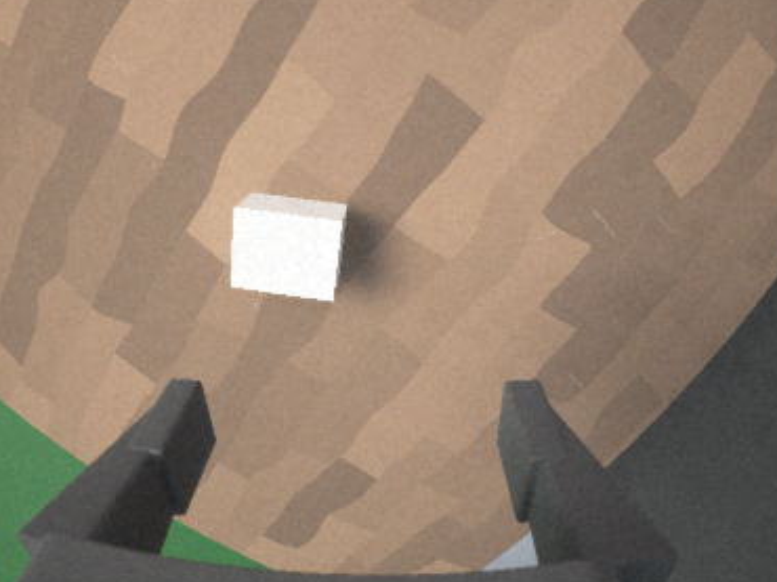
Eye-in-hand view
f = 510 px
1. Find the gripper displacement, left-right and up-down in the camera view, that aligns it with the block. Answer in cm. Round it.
left 3 centimetres and up 1 centimetre
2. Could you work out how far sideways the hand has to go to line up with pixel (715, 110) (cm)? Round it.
right 16 centimetres
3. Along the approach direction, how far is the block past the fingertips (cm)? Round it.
9 centimetres
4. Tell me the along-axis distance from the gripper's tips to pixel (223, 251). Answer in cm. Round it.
12 centimetres
